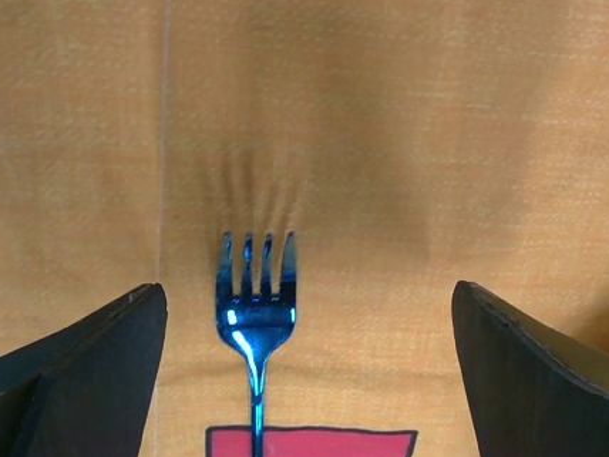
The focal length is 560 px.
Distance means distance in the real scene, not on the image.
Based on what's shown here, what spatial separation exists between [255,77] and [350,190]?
0.128ft

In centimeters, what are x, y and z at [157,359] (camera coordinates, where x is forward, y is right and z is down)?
(14.1, -3.8, 3.3)

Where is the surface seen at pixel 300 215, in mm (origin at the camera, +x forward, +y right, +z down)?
(151, -1, -3)

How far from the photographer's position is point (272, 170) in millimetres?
143

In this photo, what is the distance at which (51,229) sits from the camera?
5.74 inches

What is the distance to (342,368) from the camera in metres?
0.181

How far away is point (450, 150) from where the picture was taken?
0.146 m

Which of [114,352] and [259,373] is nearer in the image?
[114,352]

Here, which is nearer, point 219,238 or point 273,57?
point 273,57

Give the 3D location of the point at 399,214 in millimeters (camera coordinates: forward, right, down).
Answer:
(154, 26, -4)

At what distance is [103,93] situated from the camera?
0.129 meters

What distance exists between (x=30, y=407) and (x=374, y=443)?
0.484 ft

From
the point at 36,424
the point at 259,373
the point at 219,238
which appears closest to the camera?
the point at 36,424

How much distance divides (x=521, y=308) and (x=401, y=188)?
6.2cm

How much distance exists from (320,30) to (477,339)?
0.079 m

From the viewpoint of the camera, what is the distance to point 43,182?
139 millimetres

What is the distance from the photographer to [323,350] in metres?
0.176

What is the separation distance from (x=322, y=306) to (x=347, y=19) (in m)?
0.082

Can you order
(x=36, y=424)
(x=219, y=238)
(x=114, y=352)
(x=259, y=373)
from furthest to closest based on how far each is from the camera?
(x=259, y=373) → (x=219, y=238) → (x=114, y=352) → (x=36, y=424)

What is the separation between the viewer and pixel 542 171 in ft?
0.496

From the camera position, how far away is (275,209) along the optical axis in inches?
5.89

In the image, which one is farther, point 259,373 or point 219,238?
point 259,373

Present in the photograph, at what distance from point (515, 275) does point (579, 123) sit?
0.159ft
